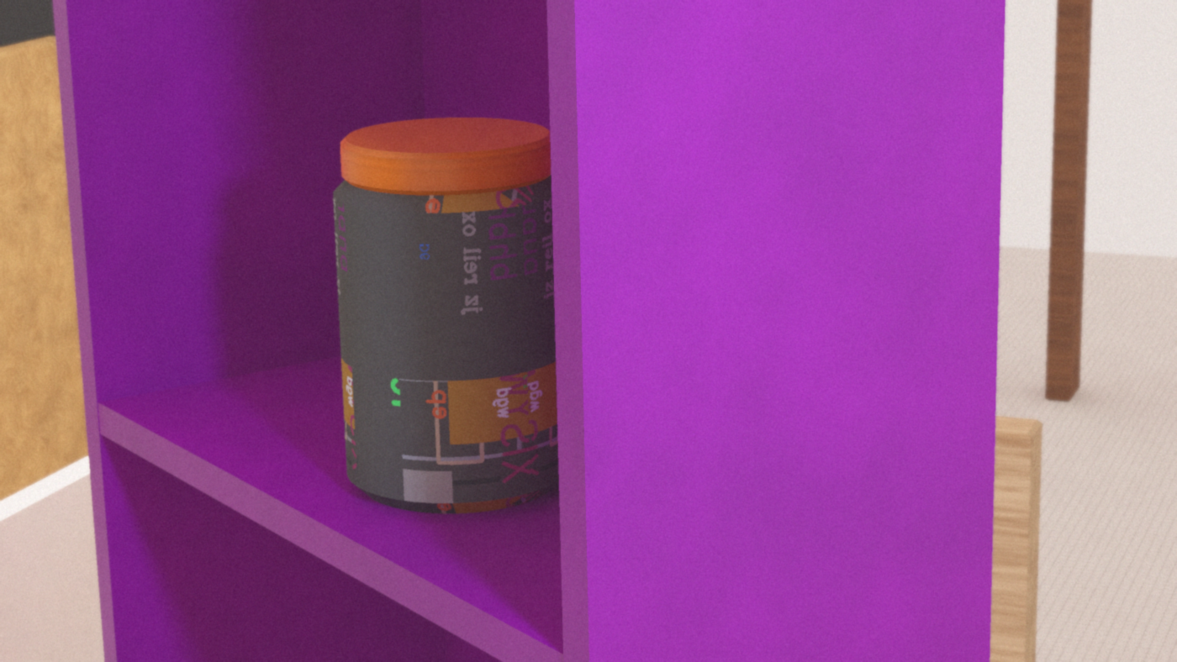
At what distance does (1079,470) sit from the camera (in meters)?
3.77

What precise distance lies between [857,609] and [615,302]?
151 millimetres

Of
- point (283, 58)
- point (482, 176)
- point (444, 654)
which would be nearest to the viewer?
point (482, 176)

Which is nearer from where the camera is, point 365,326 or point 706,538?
point 706,538

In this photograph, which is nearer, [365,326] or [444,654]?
[365,326]

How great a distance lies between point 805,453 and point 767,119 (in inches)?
4.28

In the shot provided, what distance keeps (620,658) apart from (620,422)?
7.4 centimetres

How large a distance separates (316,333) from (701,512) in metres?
0.37

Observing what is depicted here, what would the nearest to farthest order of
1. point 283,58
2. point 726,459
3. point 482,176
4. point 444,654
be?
point 726,459, point 482,176, point 283,58, point 444,654

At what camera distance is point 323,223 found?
1.04 metres

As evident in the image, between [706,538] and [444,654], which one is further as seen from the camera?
[444,654]

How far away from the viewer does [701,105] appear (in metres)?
0.69

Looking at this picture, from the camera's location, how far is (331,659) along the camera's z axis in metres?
1.09

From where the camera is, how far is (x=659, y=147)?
68.6cm

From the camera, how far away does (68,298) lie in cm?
278.3

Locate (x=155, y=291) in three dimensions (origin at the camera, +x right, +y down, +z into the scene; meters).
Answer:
(-0.184, -0.017, 1.004)

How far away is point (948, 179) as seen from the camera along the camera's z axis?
0.76 meters

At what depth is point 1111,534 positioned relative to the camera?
3480mm

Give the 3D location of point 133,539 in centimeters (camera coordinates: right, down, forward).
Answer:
(-19.6, 9.0, 102.1)

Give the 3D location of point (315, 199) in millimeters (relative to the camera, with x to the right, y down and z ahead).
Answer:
(-120, -58, 1040)

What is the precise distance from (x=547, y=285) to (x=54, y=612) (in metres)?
0.63

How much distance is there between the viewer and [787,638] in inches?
29.71

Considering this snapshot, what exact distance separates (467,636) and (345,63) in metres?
0.35
